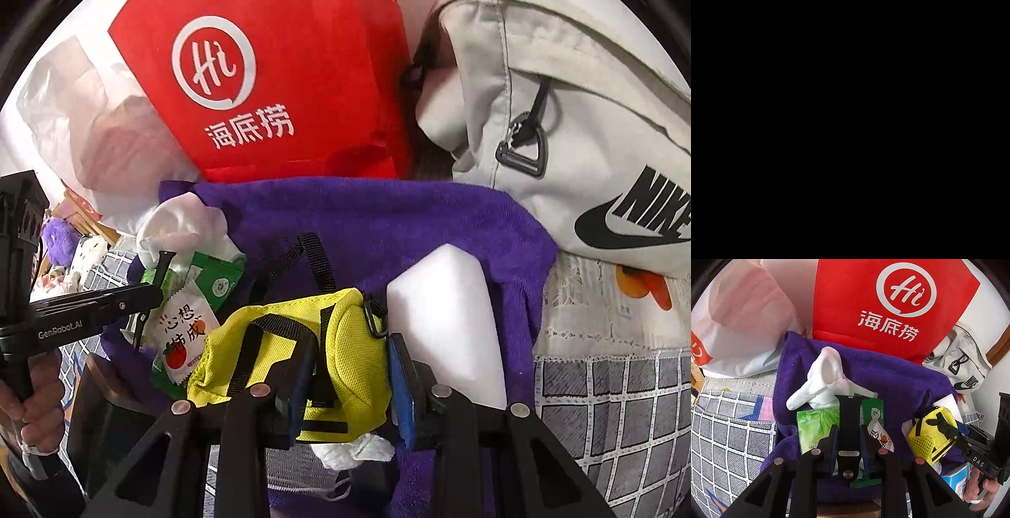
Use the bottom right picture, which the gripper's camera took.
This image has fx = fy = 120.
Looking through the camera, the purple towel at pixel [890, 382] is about 212 mm away.
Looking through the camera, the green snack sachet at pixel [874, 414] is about 166 mm away.
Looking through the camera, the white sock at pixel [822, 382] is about 109 mm away.
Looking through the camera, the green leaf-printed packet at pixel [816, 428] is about 120 mm away.
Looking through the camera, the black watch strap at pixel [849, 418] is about 122 mm away.
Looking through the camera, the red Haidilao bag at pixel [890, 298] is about 110 mm away.
